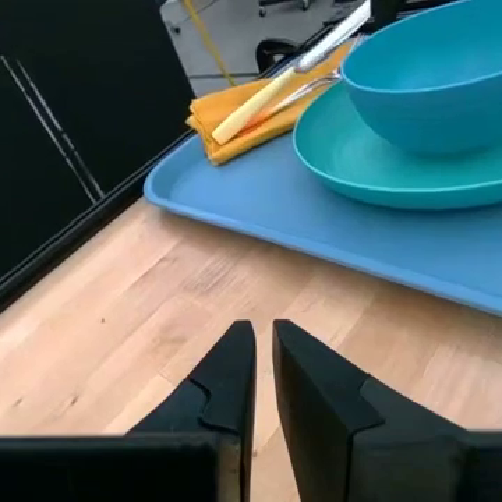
Gripper aimed at the handle @ (237,119), within 2 inches?
[A] Yes
[B] No
Answer: A
To grab the blue bowl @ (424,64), do I steer left or right?
[A] left
[B] right
Answer: B
How far should I advance the hand so its fingertips are level with the blue bowl?
[A] 12.0 inches
[B] 3.9 inches
[C] 6.9 inches
Answer: A
Is the handle @ (237,119) beyond where the jaws end up after a 24 inches advance along their pointing direction?
[A] No
[B] Yes
Answer: A
